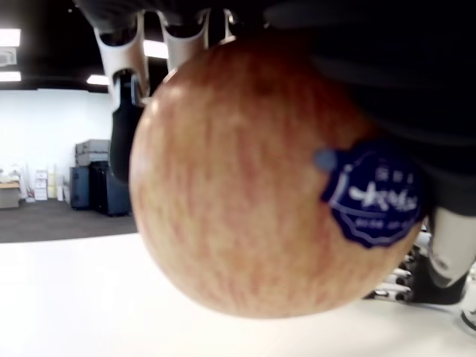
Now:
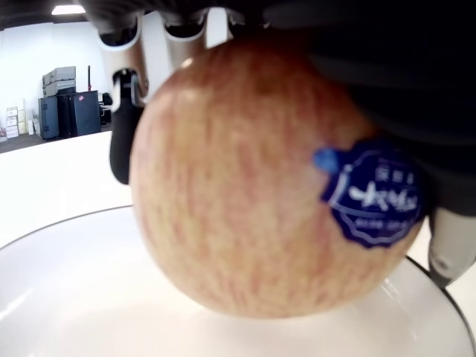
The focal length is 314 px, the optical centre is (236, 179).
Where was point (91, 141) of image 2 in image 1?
[130, 245]
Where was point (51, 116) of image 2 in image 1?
[82, 186]
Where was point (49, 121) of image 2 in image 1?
[79, 191]
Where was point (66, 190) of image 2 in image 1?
[113, 312]
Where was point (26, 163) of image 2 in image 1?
[65, 265]
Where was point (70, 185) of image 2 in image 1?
[116, 305]
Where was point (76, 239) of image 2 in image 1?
out of view
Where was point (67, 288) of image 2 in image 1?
out of view
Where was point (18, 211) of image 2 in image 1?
[66, 329]
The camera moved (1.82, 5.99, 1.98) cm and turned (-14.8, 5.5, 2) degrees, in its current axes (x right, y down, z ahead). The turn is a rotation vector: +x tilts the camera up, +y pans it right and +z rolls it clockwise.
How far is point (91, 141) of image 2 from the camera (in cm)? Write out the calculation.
Same point in image 1: (130, 245)
Lens distortion: too large to triangulate
Depth ≈ 52.1 cm
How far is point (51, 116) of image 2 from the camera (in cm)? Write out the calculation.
Same point in image 1: (82, 186)
Lens distortion: too large to triangulate
Depth ≈ 281.2 cm
